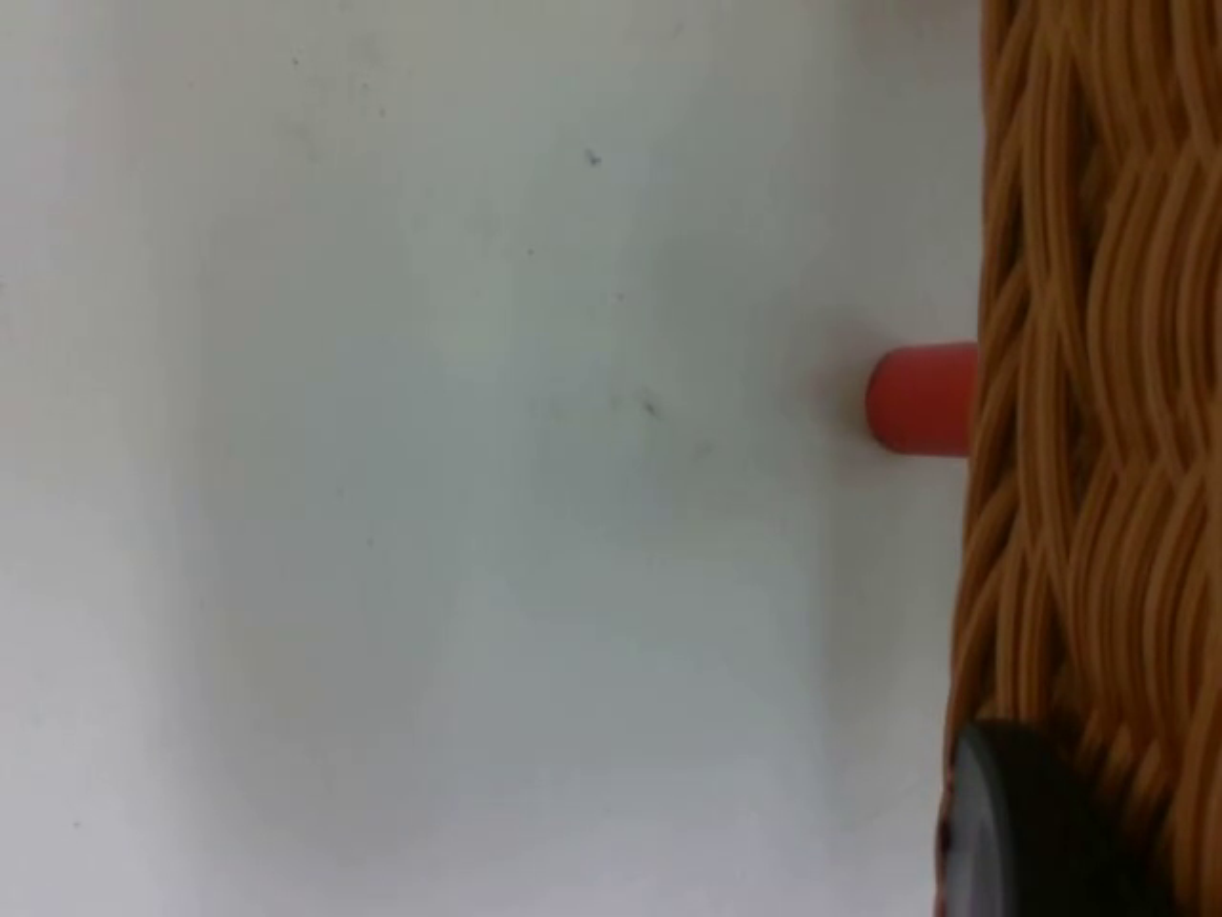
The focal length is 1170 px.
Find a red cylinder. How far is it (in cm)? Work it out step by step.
Position in the image: (923, 386)
Edge pixels: (922, 346), (922, 453)
Apparent span = 453 - 346 = 107 px
Real span ≈ 2.7 cm
Distance from the camera = focal length * real span / apparent span = 1170 * 2.7 / 107 = 29.5 cm
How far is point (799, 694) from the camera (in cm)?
29.8
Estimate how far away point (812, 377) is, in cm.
29.8
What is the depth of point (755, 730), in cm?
29.3
